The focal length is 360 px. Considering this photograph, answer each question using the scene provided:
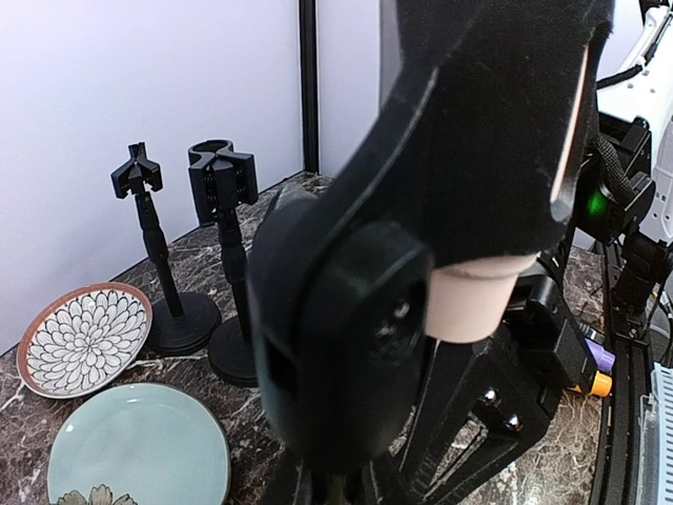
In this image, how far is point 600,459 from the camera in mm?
257

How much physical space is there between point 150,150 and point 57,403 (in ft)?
1.391

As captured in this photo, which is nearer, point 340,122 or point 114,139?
point 114,139

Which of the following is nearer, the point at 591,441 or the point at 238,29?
the point at 591,441

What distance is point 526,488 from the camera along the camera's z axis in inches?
9.90

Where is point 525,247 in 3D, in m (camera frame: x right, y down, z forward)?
(0.035, -0.001, 0.058)

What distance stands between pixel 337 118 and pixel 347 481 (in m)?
0.876

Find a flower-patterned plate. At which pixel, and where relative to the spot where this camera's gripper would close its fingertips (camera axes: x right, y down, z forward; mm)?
[84, 339], offset (-329, 60, 307)

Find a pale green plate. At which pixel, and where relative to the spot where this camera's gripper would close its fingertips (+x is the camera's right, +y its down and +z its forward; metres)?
(137,447), offset (-0.190, 0.136, 0.194)

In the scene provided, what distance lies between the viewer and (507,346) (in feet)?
0.395

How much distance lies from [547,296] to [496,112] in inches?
3.32

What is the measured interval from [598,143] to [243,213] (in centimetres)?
64.1

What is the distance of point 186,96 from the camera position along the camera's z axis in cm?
57.4

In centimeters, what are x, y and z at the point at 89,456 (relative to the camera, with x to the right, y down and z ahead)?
(-23.9, 20.3, 26.8)

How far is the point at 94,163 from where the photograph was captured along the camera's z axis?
46.9cm

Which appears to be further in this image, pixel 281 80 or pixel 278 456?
pixel 281 80

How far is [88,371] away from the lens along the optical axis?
0.357 m

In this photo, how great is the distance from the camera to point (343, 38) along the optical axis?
73.4cm

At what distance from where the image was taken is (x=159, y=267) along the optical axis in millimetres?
384
